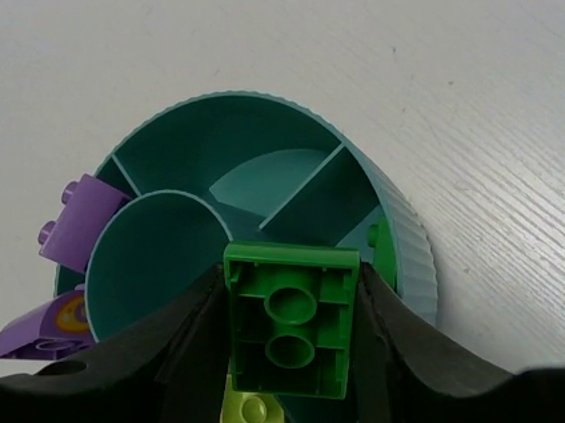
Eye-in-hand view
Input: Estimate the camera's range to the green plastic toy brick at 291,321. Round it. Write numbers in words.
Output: five inches
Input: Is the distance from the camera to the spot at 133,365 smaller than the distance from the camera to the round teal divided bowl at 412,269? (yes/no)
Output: yes
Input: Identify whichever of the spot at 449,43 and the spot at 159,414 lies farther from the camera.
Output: the spot at 449,43
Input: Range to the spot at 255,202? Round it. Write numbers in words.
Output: eleven inches
